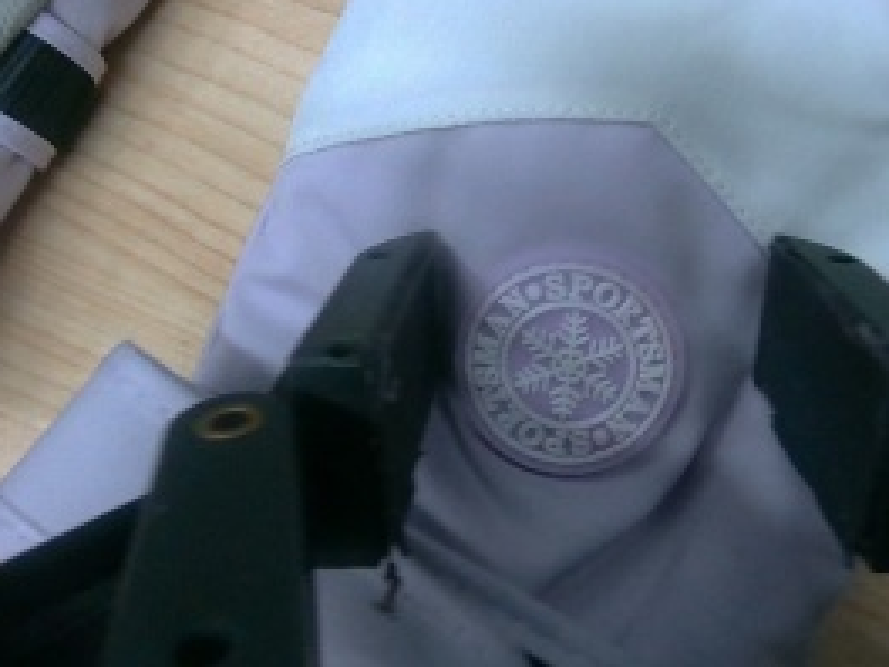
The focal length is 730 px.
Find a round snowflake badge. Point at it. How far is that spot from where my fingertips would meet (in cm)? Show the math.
Where the fingertips would meet: pixel (585, 304), depth ≈ 11.2 cm
Round snowflake badge: pixel (574, 365), depth ≈ 9.3 cm
Forward = object depth − fingertip depth = 9.3 − 11.2 = -1.9 cm
Right of the fingertips ≈ -0.3 cm
Down from the fingertips ≈ 0.7 cm
Total distance = √(forward² + right² + down²) = √((-1.9)² + (-0.3)² + 0.7²) = 2.0 cm
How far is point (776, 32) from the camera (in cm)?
10.4
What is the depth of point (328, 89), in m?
0.10
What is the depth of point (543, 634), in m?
0.09
